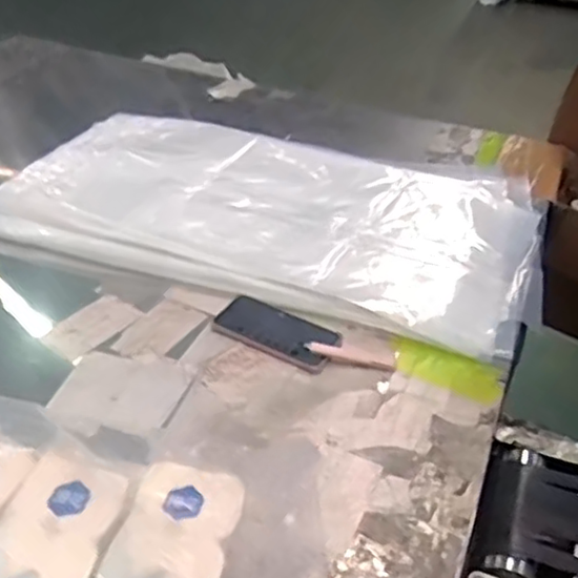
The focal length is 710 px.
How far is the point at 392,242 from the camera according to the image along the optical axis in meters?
1.09

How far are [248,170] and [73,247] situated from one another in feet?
1.11

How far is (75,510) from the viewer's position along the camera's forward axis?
1.902 ft

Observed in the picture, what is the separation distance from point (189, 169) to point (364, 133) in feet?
1.31

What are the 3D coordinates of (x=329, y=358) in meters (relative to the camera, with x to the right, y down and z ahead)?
(0.052, 0.089, 0.903)

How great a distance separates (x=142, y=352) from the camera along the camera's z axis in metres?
0.89

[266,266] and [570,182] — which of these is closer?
[266,266]

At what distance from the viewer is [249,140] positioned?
1260 mm

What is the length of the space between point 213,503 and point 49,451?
0.16 metres

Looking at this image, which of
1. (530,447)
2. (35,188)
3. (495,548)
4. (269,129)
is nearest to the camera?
(495,548)

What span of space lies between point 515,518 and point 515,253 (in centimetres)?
52.1

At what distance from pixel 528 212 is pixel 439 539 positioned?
675 mm

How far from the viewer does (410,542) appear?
712 millimetres

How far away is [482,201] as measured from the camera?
1220 millimetres

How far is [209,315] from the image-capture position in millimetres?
968

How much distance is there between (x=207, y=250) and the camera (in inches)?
42.07

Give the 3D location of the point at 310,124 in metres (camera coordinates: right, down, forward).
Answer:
(0.044, -0.337, 1.450)

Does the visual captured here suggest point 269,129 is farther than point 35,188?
Yes

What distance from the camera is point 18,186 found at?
3.759ft

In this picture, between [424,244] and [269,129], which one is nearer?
[424,244]

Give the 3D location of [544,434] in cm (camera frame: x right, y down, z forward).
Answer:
(29.7, 16.9, 82.4)

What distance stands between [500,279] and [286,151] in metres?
0.43

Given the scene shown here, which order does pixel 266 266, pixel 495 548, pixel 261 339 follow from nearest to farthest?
pixel 495 548
pixel 261 339
pixel 266 266
